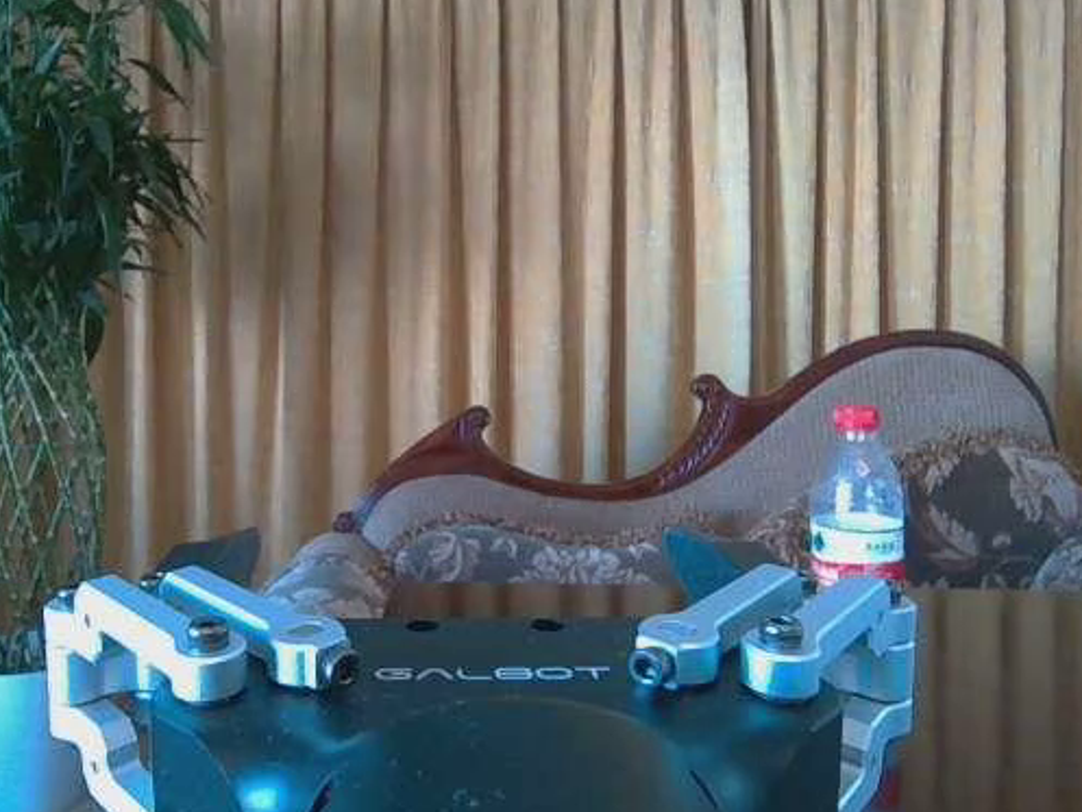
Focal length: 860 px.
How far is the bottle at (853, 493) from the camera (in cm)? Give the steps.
Physical size ≈ 6.5 cm
Endpoints: (813, 493), (904, 493)
Size in the image = 904 − 813 = 91 px
Distance from the camera = focal length × physical size ÷ size in the image = 860 × 6.5 ÷ 91 = 61.4 cm
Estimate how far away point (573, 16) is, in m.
2.580
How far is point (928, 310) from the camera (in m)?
2.556
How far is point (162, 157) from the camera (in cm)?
204.5
